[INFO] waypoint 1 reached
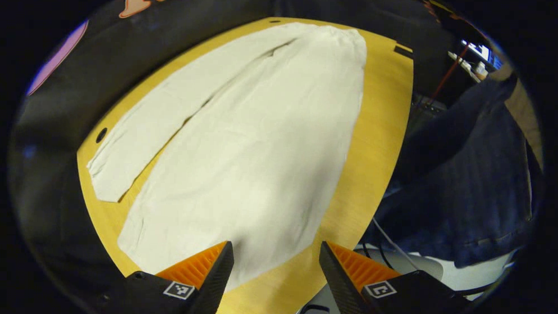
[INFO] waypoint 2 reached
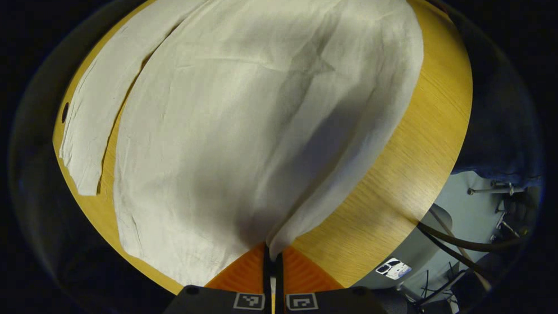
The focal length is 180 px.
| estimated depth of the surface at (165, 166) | 12.0 centimeters. |
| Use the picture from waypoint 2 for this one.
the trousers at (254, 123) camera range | 11.2 centimeters. |
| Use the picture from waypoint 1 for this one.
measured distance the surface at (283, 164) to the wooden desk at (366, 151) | 9.0 centimeters. |
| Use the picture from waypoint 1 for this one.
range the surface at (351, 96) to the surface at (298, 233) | 20.0 centimeters. |
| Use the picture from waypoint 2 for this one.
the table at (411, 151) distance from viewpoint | 9.9 centimeters. |
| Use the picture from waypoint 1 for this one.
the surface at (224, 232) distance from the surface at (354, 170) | 14.6 centimeters. |
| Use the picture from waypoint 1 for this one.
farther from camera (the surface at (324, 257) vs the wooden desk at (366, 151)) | The wooden desk at (366, 151). |
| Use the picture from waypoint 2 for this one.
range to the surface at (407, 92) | 9.3 centimeters. |
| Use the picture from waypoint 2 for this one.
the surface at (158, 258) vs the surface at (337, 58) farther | The surface at (158, 258). |
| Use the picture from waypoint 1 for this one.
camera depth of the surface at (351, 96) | 21.6 centimeters. |
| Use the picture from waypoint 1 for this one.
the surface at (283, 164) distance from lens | 18.1 centimeters. |
